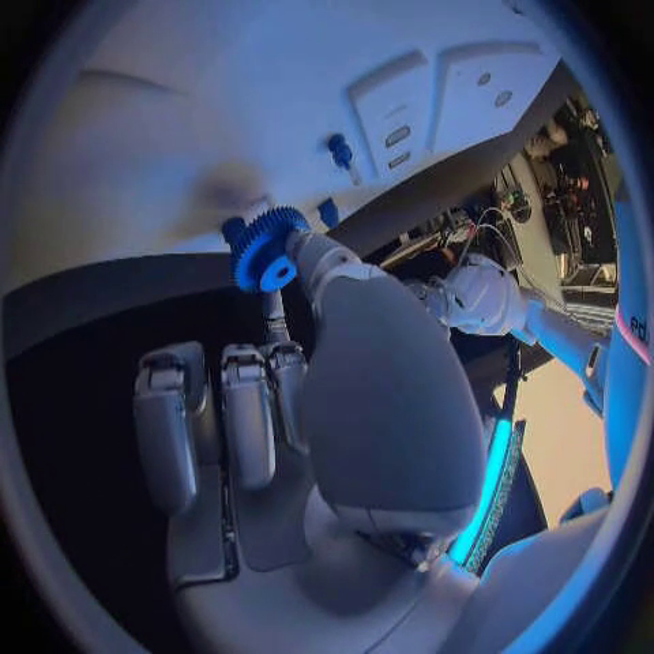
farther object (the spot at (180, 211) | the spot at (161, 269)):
the spot at (161, 269)
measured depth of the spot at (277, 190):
13.5 cm
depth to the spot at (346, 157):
11.1 cm
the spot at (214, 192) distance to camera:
10.2 cm
